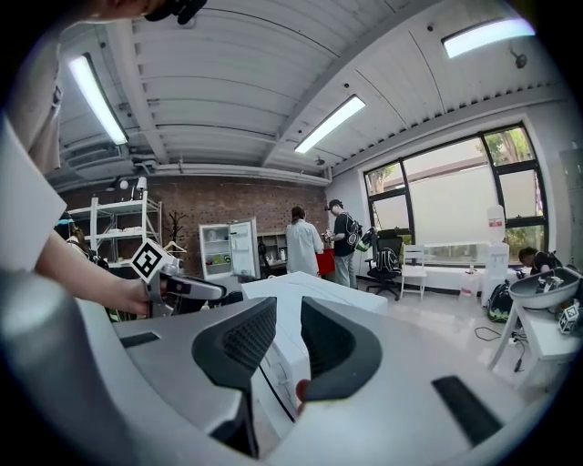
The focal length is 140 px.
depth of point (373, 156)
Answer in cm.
254 centimetres
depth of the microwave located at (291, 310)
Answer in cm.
34 centimetres
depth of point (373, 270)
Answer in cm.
230 centimetres
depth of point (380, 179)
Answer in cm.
286 centimetres
